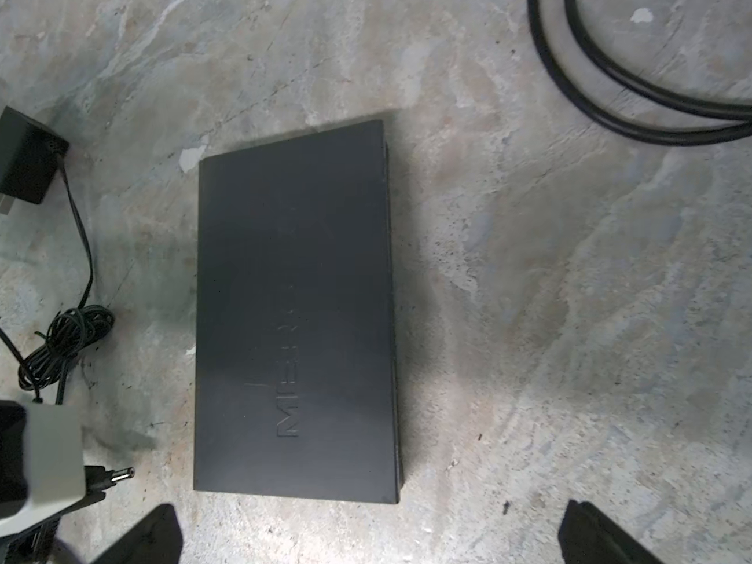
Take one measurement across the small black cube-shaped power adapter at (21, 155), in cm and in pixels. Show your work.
Real span ~ 5.1 cm
Edge pixels: (3, 194), (38, 122)
Apparent span = sqrt((38 - 3)**2 + (194 - 122)**2) = 80 px
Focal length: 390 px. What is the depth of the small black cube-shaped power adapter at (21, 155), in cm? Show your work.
Depth = focal length * real span / apparent span = 390 * 5.1 / 80 = 24.9 cm
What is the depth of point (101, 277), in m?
0.256
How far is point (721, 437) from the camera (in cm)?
15.0
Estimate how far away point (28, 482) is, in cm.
11.2
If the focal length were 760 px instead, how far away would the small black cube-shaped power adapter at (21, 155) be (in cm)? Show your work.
Depth = focal length * real span / apparent span = 760 * 5.1 / 80 = 48.4 cm
